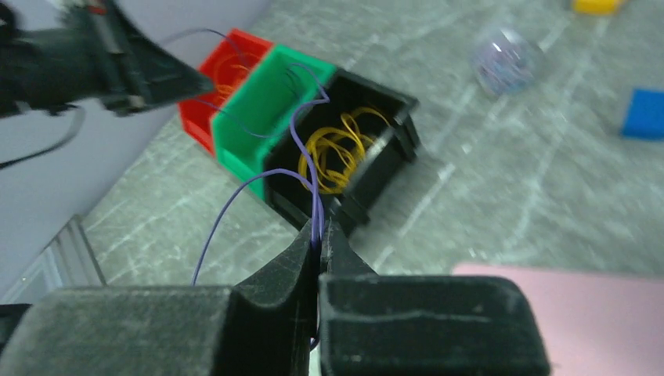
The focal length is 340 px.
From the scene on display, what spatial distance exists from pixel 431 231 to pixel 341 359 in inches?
13.51

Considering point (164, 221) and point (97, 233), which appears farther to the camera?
point (97, 233)

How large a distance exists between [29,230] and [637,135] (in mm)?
879

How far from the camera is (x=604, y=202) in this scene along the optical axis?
30.3 cm

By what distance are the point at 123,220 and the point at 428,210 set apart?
0.510m

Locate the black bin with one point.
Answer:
(391, 117)

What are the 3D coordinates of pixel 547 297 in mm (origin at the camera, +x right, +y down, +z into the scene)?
(180, 95, 290)

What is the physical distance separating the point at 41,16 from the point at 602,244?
731mm

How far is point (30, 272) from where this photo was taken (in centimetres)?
61.5

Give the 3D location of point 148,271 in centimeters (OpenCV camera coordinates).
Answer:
(-28.1, 12.6, 50.0)

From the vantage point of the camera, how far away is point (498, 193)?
344mm

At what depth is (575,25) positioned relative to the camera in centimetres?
38.8

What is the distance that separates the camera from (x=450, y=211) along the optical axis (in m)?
0.357

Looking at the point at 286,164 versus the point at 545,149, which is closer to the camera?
the point at 545,149

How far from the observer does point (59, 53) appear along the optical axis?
0.255 m

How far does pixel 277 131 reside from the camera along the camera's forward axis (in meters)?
0.513

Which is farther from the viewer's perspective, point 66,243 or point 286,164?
point 66,243

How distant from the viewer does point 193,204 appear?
1.708ft
